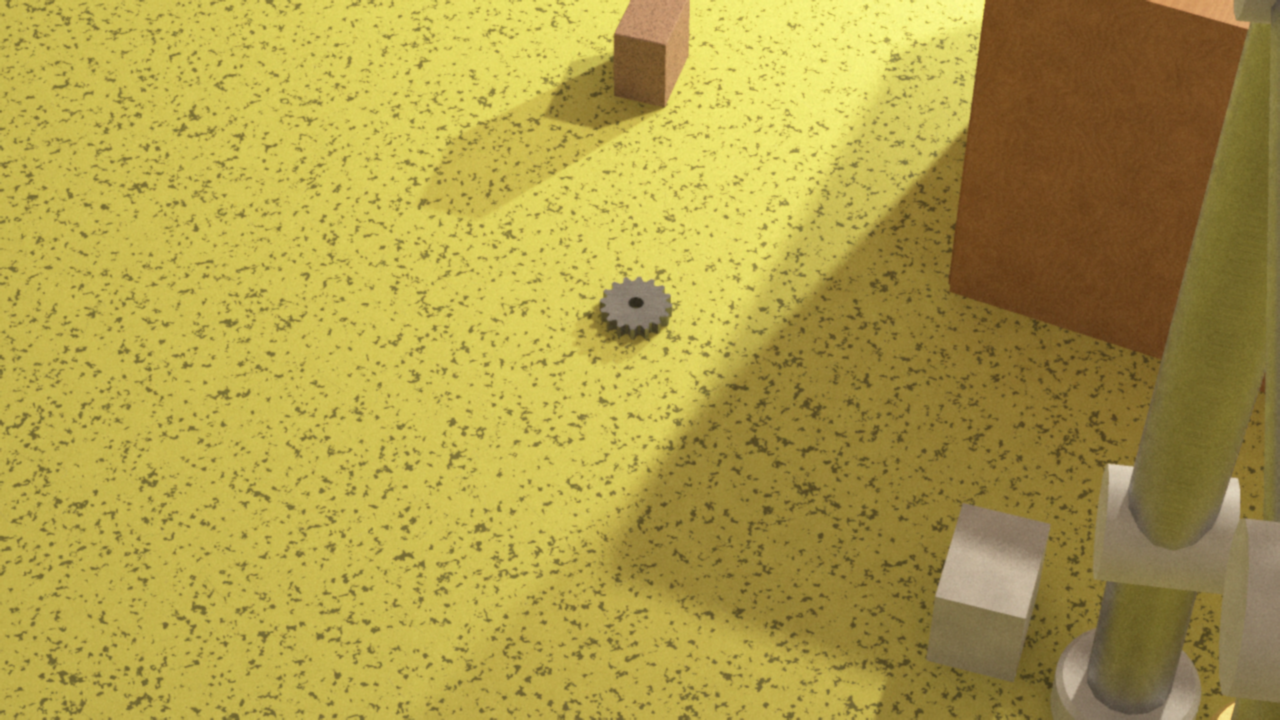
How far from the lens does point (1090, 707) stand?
1653 millimetres

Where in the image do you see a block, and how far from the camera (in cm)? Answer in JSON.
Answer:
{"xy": [987, 592], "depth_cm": 166.9}

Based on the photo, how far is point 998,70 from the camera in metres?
1.764

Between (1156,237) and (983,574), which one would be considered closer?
(983,574)

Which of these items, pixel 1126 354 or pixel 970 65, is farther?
pixel 970 65

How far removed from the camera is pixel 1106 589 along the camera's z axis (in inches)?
63.02

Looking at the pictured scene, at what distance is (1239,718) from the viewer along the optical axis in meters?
1.042

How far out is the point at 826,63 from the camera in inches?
82.33

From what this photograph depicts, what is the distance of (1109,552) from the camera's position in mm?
1527

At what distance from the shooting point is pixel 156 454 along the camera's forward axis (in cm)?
182.9

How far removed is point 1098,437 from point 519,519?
400mm

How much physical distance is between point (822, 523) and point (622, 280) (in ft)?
0.848

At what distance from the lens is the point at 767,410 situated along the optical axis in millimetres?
1856

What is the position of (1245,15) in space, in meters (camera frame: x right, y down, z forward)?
(0.255, -0.145, 1.137)

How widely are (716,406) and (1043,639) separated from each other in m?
0.284

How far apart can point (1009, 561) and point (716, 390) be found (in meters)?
0.276

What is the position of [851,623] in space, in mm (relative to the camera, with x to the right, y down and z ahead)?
(136, 170, 1737)
